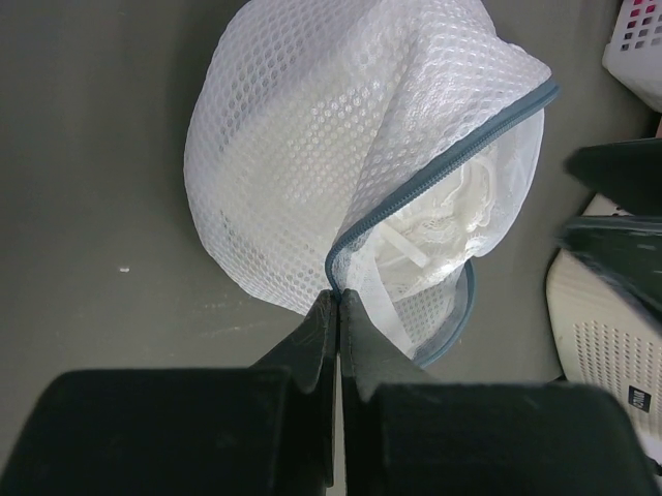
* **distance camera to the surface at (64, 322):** 17 cm.
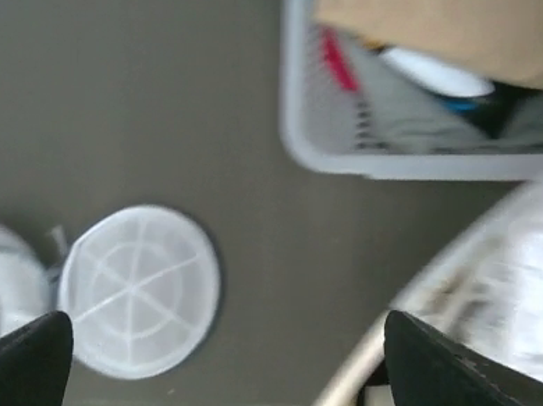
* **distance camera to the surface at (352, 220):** 49 cm.
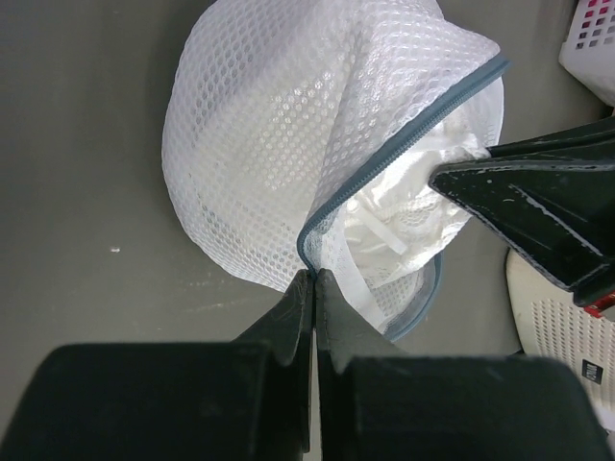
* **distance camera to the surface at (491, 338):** 50 cm.
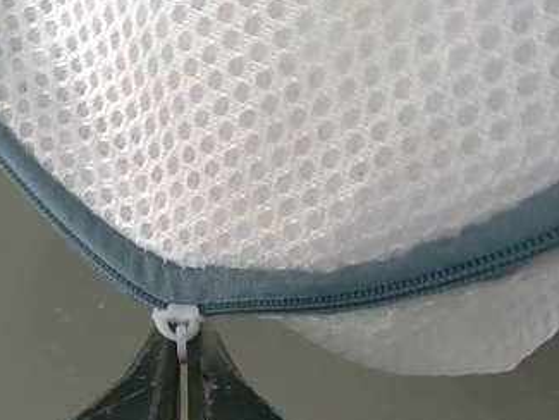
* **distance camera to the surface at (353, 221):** 11 cm.
